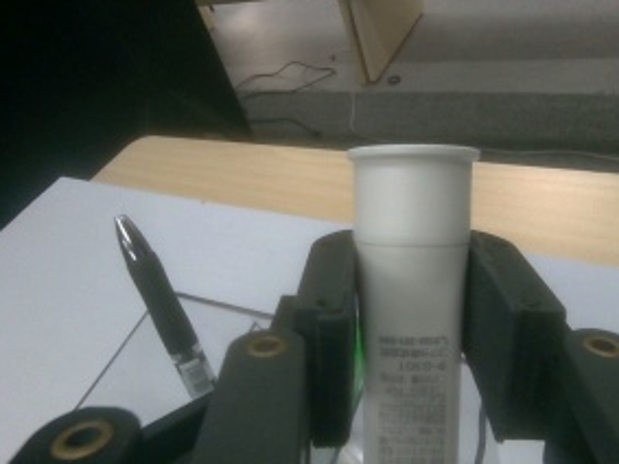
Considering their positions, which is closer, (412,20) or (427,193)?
(427,193)

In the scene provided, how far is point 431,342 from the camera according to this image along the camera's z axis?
0.078 meters

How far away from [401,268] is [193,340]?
0.424 feet

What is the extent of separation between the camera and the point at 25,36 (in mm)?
996

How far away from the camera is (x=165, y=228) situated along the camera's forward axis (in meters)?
0.397

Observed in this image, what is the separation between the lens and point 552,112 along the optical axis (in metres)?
1.383

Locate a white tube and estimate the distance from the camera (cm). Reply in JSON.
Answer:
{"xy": [412, 303], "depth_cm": 7.7}

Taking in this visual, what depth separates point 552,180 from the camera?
1.071ft

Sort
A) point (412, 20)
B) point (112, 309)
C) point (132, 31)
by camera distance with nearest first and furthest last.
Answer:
1. point (112, 309)
2. point (132, 31)
3. point (412, 20)

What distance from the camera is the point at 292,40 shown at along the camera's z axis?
2.210m

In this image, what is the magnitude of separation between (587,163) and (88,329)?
1293 millimetres

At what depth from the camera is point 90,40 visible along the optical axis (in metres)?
1.123

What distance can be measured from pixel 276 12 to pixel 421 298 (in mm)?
2714

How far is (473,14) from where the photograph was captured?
1.903m

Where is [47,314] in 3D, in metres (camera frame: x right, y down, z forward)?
(-0.191, 0.060, 0.371)

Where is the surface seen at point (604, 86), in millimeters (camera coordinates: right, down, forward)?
(905, -448, 1358)

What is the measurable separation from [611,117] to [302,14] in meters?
1.611

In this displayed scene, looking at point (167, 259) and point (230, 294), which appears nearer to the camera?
point (230, 294)
